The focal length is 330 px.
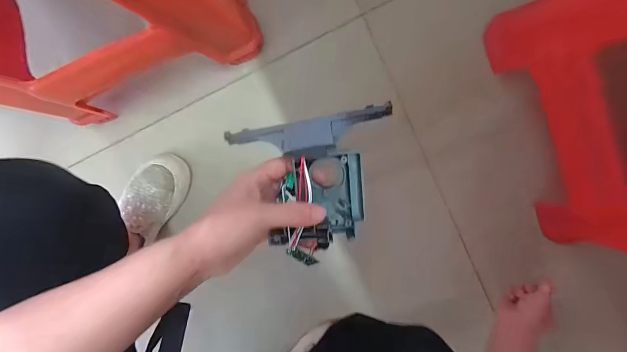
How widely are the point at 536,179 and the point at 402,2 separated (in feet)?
1.182

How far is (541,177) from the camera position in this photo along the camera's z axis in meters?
0.521

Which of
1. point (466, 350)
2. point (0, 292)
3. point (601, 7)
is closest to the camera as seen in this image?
point (0, 292)

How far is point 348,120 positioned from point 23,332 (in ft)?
0.828

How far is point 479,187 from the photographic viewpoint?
0.576 metres

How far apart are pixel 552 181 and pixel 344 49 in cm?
39.0

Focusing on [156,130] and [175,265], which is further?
[156,130]

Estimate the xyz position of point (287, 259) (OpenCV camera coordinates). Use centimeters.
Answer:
(-4.9, 15.5, 61.2)

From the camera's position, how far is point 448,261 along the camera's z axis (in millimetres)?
614

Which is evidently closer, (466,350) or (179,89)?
(466,350)

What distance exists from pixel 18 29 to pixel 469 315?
850 mm

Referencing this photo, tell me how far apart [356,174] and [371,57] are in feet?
1.168

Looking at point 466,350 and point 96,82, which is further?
point 466,350

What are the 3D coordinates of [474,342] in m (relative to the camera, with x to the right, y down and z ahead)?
(0.273, 0.282, 0.556)

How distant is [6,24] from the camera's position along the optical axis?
46.3 cm

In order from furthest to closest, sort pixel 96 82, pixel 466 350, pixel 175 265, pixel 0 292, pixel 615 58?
pixel 615 58, pixel 466 350, pixel 96 82, pixel 0 292, pixel 175 265

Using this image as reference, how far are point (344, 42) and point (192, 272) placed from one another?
463mm

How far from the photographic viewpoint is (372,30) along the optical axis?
1.800 ft

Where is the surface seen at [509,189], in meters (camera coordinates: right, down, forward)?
(0.333, 0.023, 0.558)

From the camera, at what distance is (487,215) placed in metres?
0.579

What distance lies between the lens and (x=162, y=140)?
606mm

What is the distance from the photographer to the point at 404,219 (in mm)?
690

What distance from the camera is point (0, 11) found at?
1.480ft
